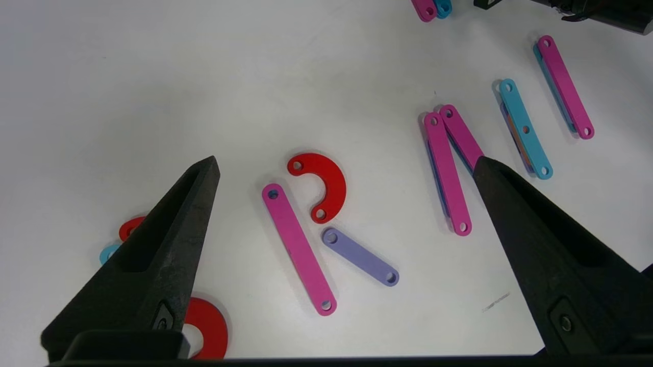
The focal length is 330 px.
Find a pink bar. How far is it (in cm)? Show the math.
Position in the image: (275, 199)
Edges: (268, 184), (330, 314)
Size in the image = √((330 − 268)² + (314 − 184)²) = 144 px
Real size ≈ 13.1 cm
Distance from the camera = focal length × real size ÷ size in the image = 330 × 13.1 ÷ 144 = 30.0 cm
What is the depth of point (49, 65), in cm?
27.6
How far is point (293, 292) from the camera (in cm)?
30.4
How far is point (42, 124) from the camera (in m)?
0.272
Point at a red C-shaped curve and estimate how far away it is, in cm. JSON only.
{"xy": [314, 163], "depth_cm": 31.2}
